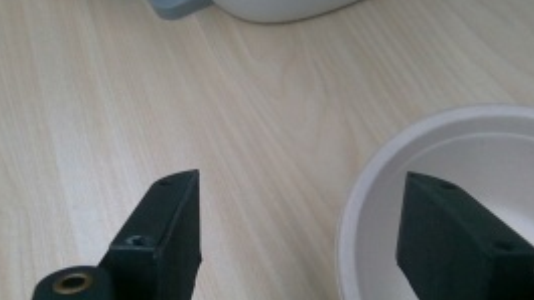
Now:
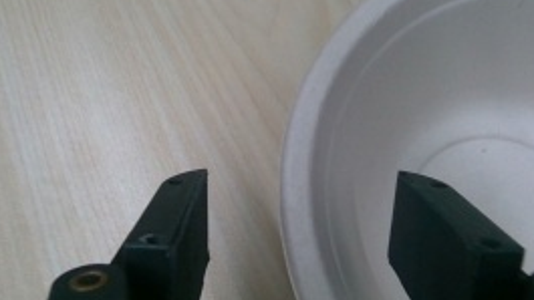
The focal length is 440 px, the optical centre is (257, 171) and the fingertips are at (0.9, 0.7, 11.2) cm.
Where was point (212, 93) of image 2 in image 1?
[276, 195]
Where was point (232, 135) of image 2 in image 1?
[292, 225]
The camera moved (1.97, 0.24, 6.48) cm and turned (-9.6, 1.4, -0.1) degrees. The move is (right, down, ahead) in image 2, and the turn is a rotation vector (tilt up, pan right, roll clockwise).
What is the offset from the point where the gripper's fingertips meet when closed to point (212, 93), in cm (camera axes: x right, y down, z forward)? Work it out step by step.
Same point in image 1: (276, 195)
Lens distortion: small
Without the rotation = (276, 195) rotated by (9.6, -1.4, 0.1) degrees = (265, 121)
Parallax in x = 265 - 212 = 53 px
Pixels from centre = 265 - 257 = 8 px
Depth = (focal length * move right - pixels from centre * move ahead) / parallax = (440 * 1.97 - 8 * 6.48) / 53 = (866.8 - 51.84) / 53 = 814.96 / 53 = 15.4 cm
Right of the camera = (x - centre x) * depth / focal length = (212 - 257) * 15.4 / 440 = -1.6 cm
Down from the camera = (y - centre y) * depth / focal length = (93 - 171) * 15.4 / 440 = -2.7 cm
From the fingertips = (right, down, depth) - fingertips = (-1.6, -2.7, 15.4) - (0.9, 0.7, 11.2) = (-2.5, -3.4, 4.2) cm
Between the fingers? no
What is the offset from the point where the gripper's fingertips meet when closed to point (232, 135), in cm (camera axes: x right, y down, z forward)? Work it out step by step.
Same point in image 1: (292, 225)
Lens distortion: small
Without the rotation = (292, 225) rotated by (9.6, -1.4, 0.1) degrees = (281, 151)
Parallax in x = 281 - 232 = 49 px
Pixels from centre = 281 - 257 = 24 px
Depth = (focal length * move right - pixels from centre * move ahead) / parallax = (440 * 1.97 - 24 * 6.48) / 49 = (866.8 - 155.52) / 49 = 711.28 / 49 = 14.5 cm
Right of the camera = (x - centre x) * depth / focal length = (232 - 257) * 14.5 / 440 = -0.8 cm
Down from the camera = (y - centre y) * depth / focal length = (135 - 171) * 14.5 / 440 = -1.2 cm
From the fingertips = (right, down, depth) - fingertips = (-0.8, -1.2, 14.5) - (0.9, 0.7, 11.2) = (-1.7, -1.9, 3.3) cm
Between the fingers? no
